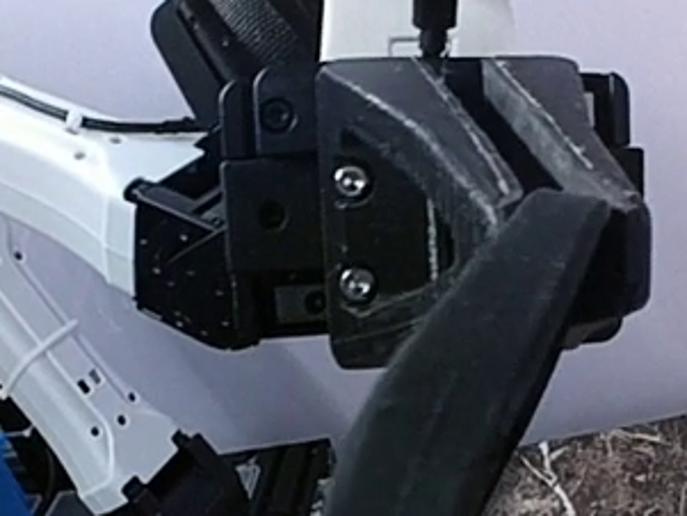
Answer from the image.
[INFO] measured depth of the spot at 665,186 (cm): 55.7
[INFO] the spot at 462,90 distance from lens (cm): 16.1
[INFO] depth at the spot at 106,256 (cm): 31.7
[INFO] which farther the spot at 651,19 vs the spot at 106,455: spot at 651,19
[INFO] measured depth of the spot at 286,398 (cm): 69.4
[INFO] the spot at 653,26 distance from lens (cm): 51.4
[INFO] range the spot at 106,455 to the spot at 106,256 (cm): 15.8
